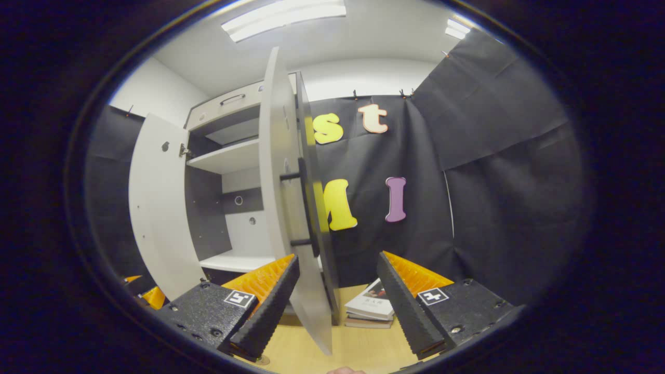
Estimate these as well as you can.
Please report the distance between the lens and the spot at pixel [406, 272]. Answer in a sentence.

From the look of it, the spot at pixel [406, 272] is 0.101 meters from the camera.

Please report the distance between the lens and the spot at pixel [458, 216]. Answer in a sentence.

From the look of it, the spot at pixel [458, 216] is 0.763 meters from the camera.

Please report the distance between the lens and the spot at pixel [435, 197]. Answer in a sentence.

From the look of it, the spot at pixel [435, 197] is 0.852 meters from the camera.

Please report the distance between the lens and the spot at pixel [346, 139]. Answer in a sentence.

From the look of it, the spot at pixel [346, 139] is 0.958 meters from the camera.

